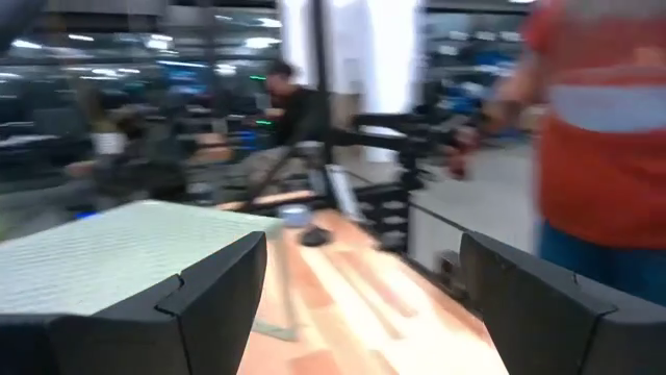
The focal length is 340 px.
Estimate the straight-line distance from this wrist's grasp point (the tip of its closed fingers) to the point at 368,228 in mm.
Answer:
616

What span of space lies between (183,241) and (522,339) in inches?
13.01

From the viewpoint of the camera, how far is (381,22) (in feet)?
10.364

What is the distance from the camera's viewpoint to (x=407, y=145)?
2.793ft

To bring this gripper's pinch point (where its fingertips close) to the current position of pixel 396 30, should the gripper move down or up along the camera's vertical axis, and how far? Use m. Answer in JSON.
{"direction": "up", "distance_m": 1.543}

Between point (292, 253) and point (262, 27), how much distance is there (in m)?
3.518

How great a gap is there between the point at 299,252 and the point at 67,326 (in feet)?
2.000

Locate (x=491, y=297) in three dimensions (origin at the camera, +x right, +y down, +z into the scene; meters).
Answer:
(0.042, 0.028, 0.089)

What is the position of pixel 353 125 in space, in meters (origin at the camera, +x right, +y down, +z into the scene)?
(0.050, -0.181, 0.923)

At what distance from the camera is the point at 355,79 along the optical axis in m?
3.339

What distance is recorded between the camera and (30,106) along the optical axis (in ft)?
10.080

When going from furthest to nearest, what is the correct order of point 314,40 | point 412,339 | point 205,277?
point 314,40 → point 412,339 → point 205,277

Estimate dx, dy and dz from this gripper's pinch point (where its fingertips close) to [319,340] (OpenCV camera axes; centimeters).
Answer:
(-2.8, 15.9, 29.5)

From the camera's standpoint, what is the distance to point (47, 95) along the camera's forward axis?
310.5 centimetres

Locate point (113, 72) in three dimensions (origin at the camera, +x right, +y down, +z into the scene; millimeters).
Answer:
(-2187, -1180, 3303)

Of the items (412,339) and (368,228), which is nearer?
(412,339)

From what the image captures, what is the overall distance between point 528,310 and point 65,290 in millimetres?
311

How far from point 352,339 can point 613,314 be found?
37.8 centimetres

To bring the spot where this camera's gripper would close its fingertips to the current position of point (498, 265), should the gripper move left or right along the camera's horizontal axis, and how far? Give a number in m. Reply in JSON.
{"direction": "right", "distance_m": 0.032}

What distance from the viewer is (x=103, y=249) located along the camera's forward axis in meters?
0.333

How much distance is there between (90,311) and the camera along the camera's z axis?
217 mm

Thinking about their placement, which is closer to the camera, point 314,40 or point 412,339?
point 412,339

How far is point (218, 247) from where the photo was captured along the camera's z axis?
0.317 metres

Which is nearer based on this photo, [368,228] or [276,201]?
[368,228]

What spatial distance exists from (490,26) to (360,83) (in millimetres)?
1875

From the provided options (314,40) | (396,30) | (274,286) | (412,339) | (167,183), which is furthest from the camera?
(396,30)

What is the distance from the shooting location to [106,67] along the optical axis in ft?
10.782
